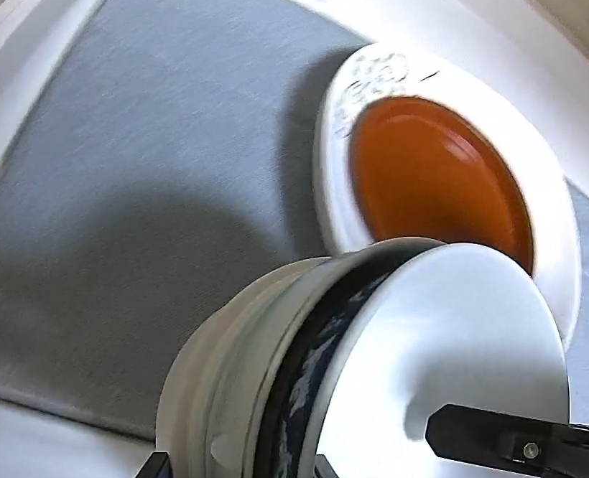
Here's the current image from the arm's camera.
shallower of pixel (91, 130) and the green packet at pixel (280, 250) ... can't see any green packet
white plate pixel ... (552, 233)
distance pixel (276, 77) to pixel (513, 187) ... 18.3 cm
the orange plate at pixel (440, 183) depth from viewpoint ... 34.5 cm
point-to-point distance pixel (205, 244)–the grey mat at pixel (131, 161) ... 5.7 cm
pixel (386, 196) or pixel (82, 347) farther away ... pixel (386, 196)
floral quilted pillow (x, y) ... not in view
